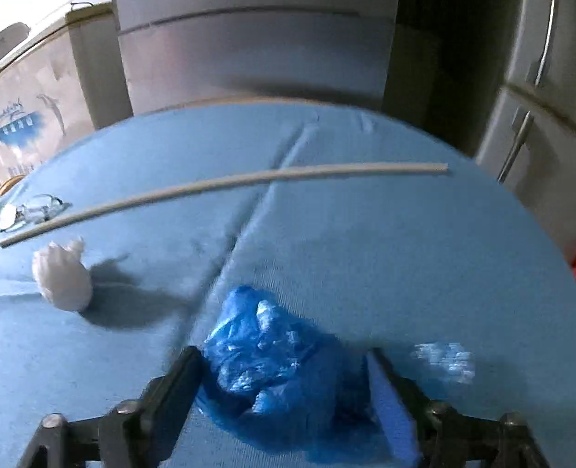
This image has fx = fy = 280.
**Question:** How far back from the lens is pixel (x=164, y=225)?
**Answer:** It's roughly 22.3 cm from the lens.

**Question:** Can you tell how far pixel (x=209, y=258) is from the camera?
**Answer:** Pixel (x=209, y=258) sits about 20.0 cm away.

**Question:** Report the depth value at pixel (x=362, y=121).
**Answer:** It's about 38.8 cm away.

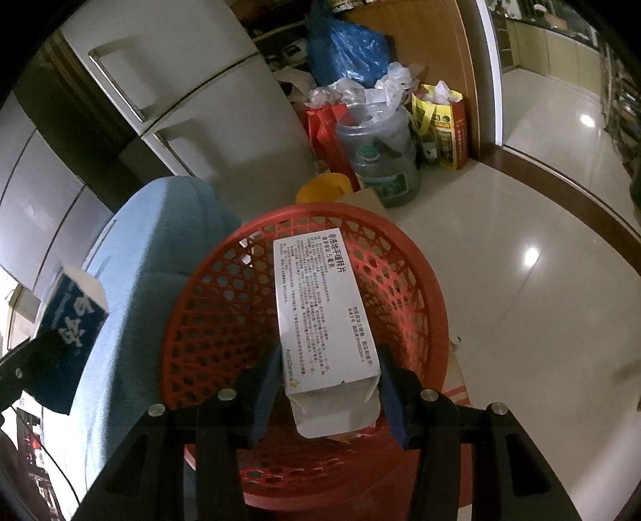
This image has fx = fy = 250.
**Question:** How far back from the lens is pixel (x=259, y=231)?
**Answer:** It's roughly 23.7 cm from the lens.

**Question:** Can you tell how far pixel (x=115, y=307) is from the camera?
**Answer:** Pixel (x=115, y=307) sits about 18.5 cm away.

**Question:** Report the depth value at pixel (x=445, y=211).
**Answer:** It's about 80.5 cm away.

